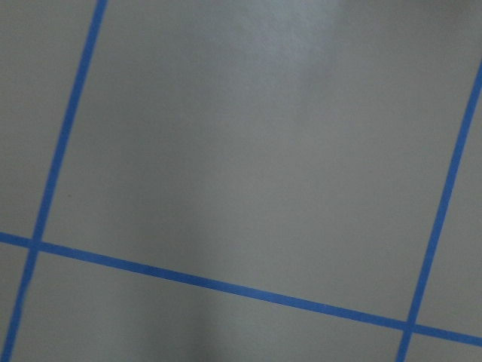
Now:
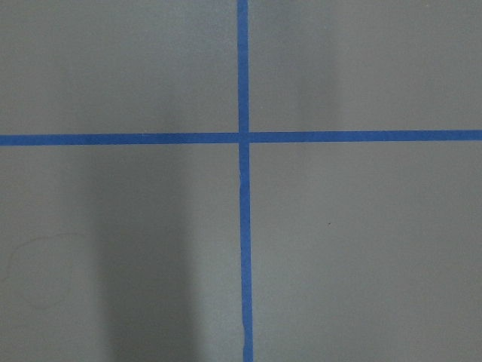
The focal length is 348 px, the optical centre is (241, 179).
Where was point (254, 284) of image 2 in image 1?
out of view
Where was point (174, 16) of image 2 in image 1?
[381, 212]
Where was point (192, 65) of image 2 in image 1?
[384, 258]
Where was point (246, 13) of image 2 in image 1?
[441, 225]
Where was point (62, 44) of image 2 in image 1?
[278, 213]
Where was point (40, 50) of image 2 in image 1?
[258, 213]
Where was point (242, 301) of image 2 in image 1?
out of view
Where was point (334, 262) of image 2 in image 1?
out of view
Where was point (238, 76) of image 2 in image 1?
[420, 277]
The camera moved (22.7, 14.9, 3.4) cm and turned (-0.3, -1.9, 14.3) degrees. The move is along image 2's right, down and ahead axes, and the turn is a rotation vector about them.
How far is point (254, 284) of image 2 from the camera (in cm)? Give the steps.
Same point in image 1: out of view, so can't triangulate
Depth ≈ 33.9 cm
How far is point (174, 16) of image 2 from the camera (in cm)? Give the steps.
Same point in image 1: (381, 212)
Lens distortion: small
Without the rotation = (381, 212) rotated by (0.3, 1.9, -14.3) degrees = (398, 173)
Shift in x = 398 − 174 = 224 px
Pixels from centre = 398 − 241 = 157 px
Depth = (focal length × move right − pixels from centre × move ahead) ÷ shift = (348 × 22.7 − 157 × 3.4) ÷ 224 = (7899.6 − 533.8) ÷ 224 = 7365.8 ÷ 224 = 32.9 cm
